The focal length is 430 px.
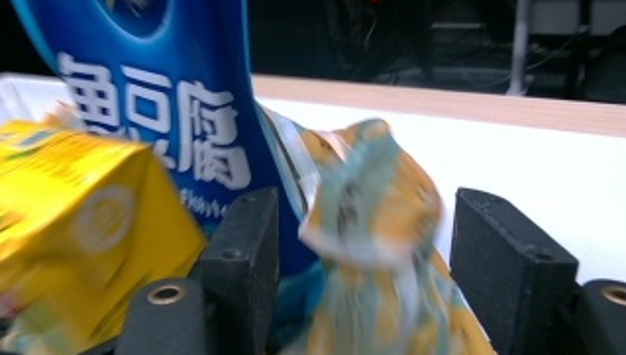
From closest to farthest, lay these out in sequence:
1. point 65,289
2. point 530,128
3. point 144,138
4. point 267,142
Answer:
point 65,289 < point 267,142 < point 144,138 < point 530,128

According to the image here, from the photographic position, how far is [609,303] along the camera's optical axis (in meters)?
0.06

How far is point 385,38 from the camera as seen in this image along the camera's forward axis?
6.705 ft

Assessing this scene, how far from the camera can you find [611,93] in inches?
30.76

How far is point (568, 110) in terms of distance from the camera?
385mm

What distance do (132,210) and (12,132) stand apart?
0.05m

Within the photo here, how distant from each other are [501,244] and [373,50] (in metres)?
2.04

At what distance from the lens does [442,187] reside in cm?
32.1

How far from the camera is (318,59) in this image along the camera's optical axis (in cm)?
168.0

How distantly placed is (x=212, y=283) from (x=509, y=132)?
350 mm

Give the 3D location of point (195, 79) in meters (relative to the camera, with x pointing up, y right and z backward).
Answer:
(0.030, -0.036, -0.133)

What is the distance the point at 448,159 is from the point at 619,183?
11.9 cm

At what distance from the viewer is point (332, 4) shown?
169.9 cm

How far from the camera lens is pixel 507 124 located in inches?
15.00

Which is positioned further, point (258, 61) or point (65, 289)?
point (258, 61)

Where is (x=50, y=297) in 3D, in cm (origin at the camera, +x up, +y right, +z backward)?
(-2.5, -5.6, -9.1)

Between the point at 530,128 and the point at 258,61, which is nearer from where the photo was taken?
the point at 530,128

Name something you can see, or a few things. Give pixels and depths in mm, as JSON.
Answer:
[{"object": "carton", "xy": [52, 224], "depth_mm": 88}]
